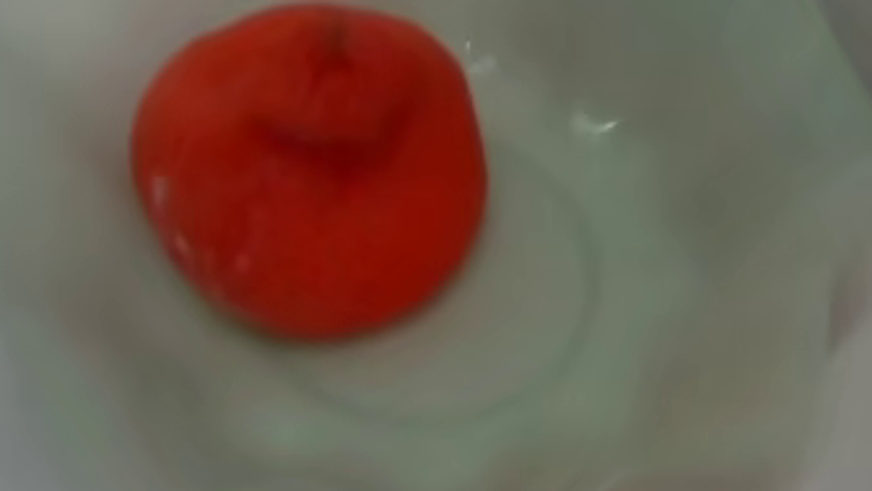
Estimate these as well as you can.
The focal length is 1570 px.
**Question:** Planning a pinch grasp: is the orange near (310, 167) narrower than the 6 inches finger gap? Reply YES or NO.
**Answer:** YES

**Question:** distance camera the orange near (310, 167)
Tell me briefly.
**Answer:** Looks like 14 inches.

